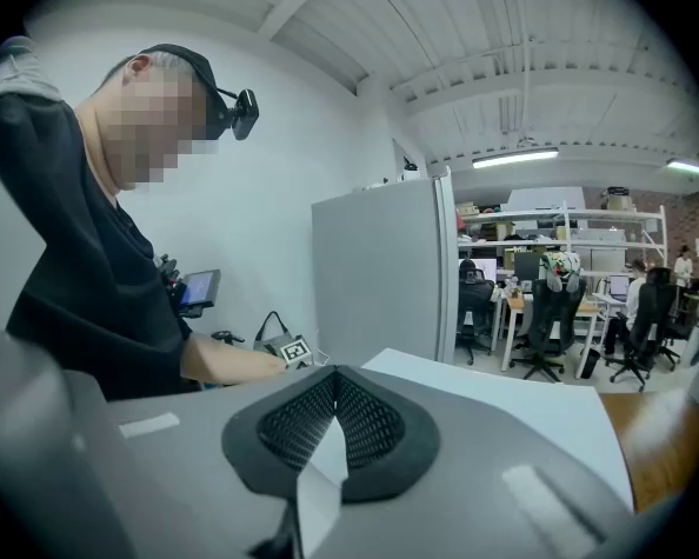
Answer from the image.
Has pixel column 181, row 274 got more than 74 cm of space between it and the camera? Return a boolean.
False
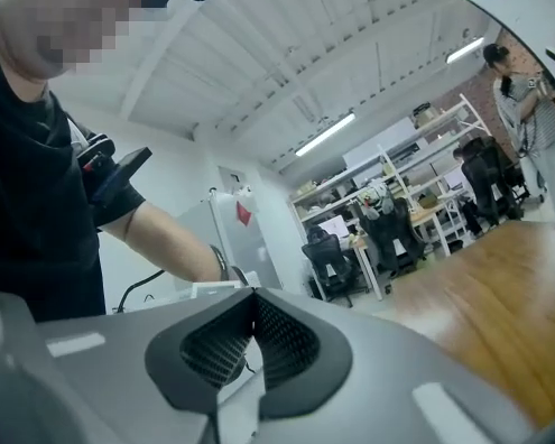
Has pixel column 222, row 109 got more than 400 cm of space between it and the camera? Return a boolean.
False
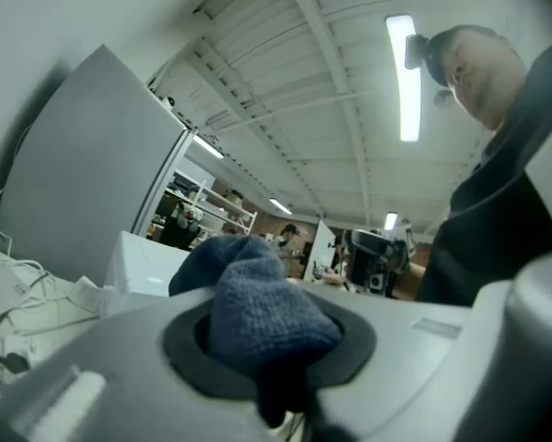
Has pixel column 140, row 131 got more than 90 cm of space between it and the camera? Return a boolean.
False
